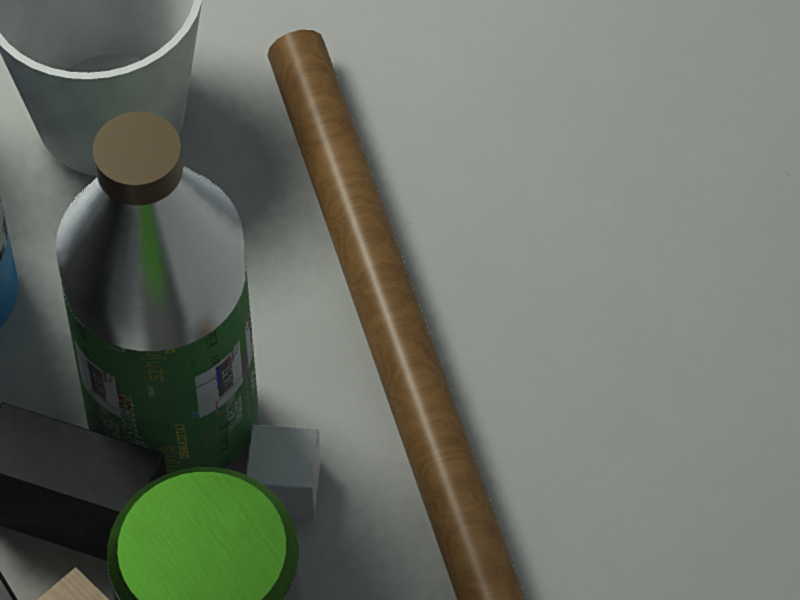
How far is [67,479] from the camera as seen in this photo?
1154 mm

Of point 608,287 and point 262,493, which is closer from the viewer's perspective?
point 262,493

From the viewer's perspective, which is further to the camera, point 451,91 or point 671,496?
point 451,91

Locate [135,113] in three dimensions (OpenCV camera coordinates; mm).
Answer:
(-91, -64, 1053)

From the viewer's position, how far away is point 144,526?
1060mm

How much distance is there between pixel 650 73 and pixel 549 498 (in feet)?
0.682

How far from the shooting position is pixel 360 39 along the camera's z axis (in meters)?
1.315

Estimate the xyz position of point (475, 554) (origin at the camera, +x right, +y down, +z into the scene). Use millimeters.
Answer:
(29, 96, 1161)

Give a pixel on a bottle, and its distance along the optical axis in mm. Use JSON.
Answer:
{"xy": [159, 301], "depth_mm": 1077}

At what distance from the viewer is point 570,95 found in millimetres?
1300

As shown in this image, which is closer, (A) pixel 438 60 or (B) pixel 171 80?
(B) pixel 171 80

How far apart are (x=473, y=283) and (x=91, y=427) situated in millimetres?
172

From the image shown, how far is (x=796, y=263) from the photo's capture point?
1257 mm

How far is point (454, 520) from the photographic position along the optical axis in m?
1.170

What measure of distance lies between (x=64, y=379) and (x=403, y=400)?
5.48 inches

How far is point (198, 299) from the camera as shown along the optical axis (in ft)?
3.551

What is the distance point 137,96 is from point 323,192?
88 mm

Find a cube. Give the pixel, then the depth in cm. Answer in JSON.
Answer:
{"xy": [287, 465], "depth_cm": 118.0}

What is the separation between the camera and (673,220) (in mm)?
1268
